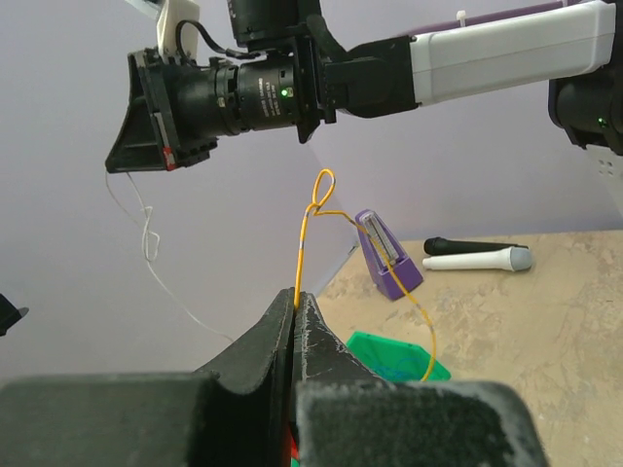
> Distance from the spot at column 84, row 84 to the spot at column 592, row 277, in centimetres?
roughly 99.7 centimetres
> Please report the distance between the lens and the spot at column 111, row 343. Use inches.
roughly 28.0 inches
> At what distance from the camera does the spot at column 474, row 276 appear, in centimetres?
roughly 81.0 centimetres
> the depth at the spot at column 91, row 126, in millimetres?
roughly 713 millimetres
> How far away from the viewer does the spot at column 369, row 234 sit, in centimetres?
roughly 84.3 centimetres
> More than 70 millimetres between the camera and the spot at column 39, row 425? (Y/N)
N
